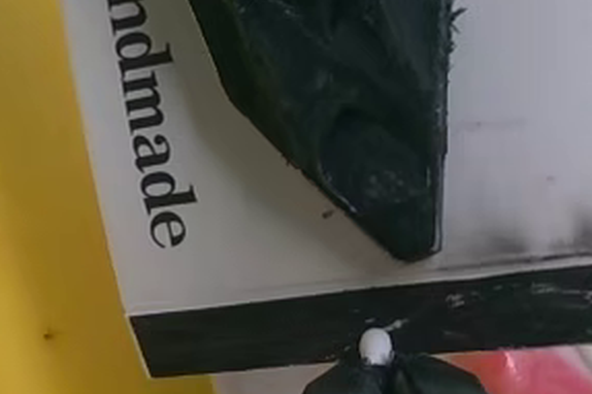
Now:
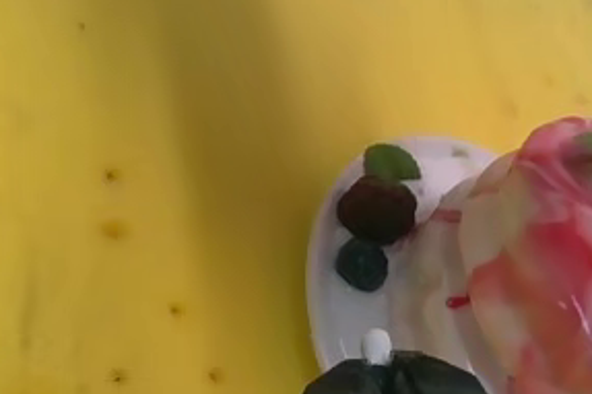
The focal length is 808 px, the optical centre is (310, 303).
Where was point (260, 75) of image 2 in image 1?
hidden
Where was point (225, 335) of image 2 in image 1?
[107, 364]
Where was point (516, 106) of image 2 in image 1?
hidden
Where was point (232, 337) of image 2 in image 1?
[115, 367]
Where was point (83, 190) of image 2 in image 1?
out of view
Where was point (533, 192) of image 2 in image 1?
hidden
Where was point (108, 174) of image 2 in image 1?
out of view
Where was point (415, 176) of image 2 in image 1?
hidden
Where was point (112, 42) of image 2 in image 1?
out of view
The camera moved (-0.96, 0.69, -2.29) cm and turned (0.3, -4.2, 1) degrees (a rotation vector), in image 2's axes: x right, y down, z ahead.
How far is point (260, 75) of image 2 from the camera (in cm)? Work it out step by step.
Match in image 1: hidden, so can't triangulate
Depth by eye ≈ 23.4 cm
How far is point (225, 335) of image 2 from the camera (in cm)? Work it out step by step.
Match in image 1: (107, 364)
Lens distortion: small
With the camera's turn undone = (107, 364) rotated by (-0.3, 4.2, -1) degrees = (170, 370)
Parallax in x = 170 - 225 = -55 px
Pixels from centre = 170 - 310 = -140 px
Depth = (focal length * move right - pixels from centre * move ahead) / parallax = (808 * (-0.96) - (-140) * (-2.29)) / (-55) = (-775.68 - 320.6) / (-55) = -1096.28 / (-55) = 19.9 cm
